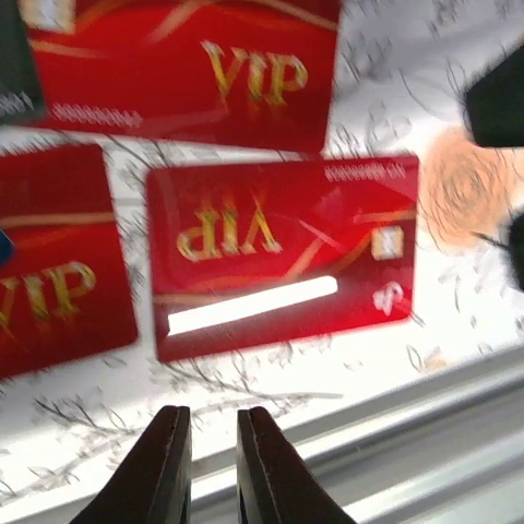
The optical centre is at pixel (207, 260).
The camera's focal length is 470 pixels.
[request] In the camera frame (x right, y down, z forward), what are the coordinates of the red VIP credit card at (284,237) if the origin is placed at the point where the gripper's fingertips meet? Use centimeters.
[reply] (2.0, -4.1, 3.9)
